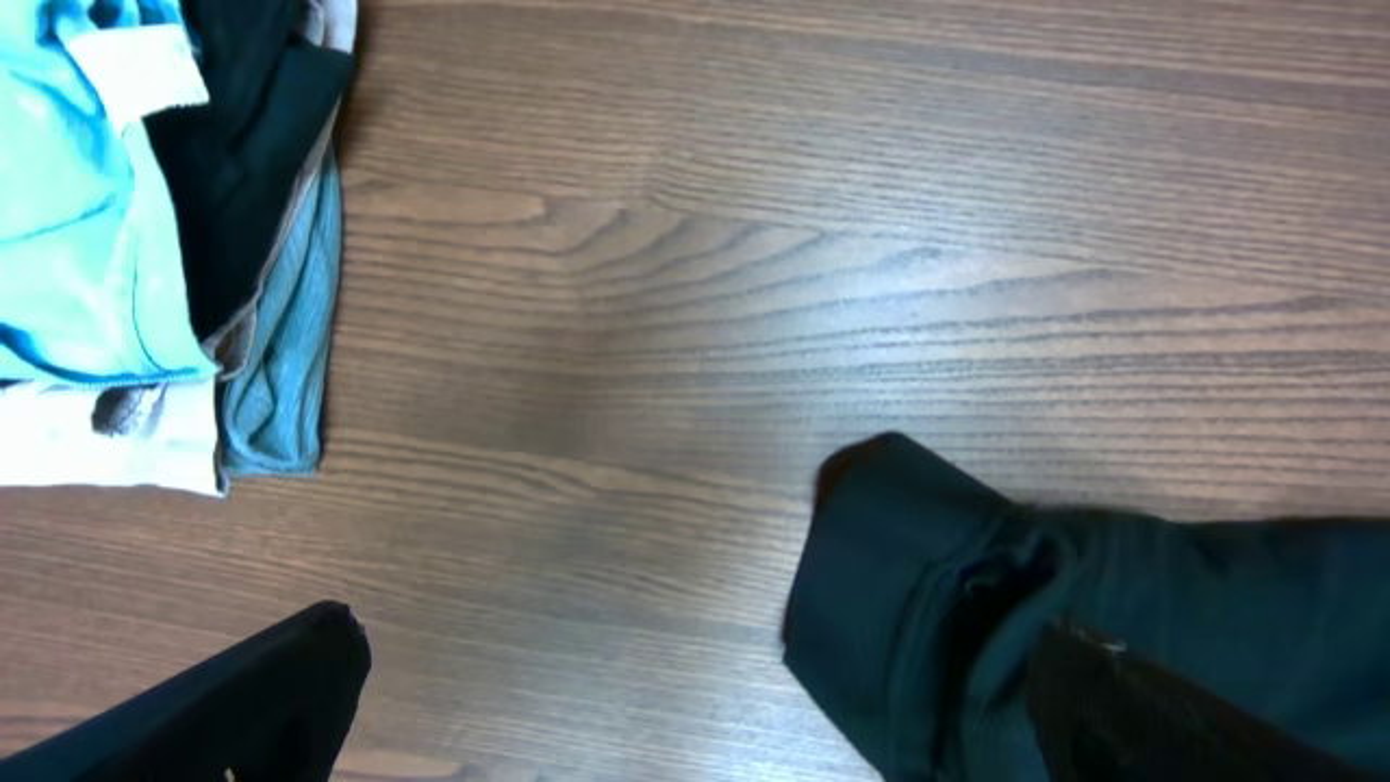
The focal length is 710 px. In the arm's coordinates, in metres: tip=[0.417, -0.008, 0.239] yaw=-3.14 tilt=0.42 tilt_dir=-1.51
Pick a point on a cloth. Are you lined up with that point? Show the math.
Cloth: pixel (943, 568)
Where the gripper would land: (708, 443)
Gap right in the picture ≈ 0.105 m
Gap up in the picture ≈ -0.052 m
Picture right, in the arm's axes = (cos(yaw), sin(yaw)) = (cos(-3.14), sin(-3.14)) = (-1.000, -0.002)
Picture up, in the arm's axes = (-sin(yaw), cos(yaw)) = (0.002, -1.000)
Move = gap right · picture right + gap up · picture up = 0.105 · (-1.000, -0.002) + (-0.052) · (0.002, -1.000) = (-0.105, 0.052) m
New position = tip + move = (0.417, -0.008) + (-0.105, 0.052) = (0.312, 0.044) m
Length of the move = √((-0.105)² + 0.052²) = 0.117 m
Lined up (within 0.02 m)? 0.117 ≥ 0.02, so no
